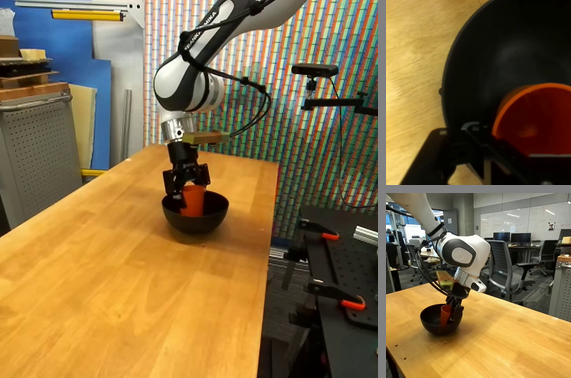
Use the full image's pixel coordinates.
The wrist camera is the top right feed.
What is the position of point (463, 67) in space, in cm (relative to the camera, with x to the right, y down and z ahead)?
(-1.2, -2.1, 16.0)

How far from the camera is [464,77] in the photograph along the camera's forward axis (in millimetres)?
166

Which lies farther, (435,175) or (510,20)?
(510,20)

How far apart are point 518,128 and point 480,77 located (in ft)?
0.217

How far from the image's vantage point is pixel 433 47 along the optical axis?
21.2 cm

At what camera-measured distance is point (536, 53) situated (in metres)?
0.193

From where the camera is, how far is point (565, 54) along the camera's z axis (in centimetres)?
18.7

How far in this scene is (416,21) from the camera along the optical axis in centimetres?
21.5

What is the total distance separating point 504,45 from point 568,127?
9.8cm

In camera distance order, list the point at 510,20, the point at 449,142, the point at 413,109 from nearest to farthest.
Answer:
the point at 449,142 < the point at 510,20 < the point at 413,109

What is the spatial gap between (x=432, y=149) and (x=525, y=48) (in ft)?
0.454

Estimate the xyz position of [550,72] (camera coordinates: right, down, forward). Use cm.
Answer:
(7.8, -2.1, 19.6)

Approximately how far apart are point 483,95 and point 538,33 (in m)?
0.082

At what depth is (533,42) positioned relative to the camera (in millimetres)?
189

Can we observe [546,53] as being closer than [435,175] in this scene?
No

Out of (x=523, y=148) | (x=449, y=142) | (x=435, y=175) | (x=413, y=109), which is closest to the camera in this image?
(x=435, y=175)

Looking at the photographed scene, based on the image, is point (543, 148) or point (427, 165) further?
point (543, 148)

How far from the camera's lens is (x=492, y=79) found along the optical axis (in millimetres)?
193

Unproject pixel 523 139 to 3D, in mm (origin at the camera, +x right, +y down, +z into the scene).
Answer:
(47, 49, 193)

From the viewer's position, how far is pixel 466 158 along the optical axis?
11.8 centimetres

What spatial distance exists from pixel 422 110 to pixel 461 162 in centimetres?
10.4

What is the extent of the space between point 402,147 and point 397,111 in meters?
0.037

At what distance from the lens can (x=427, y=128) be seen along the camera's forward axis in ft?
0.672
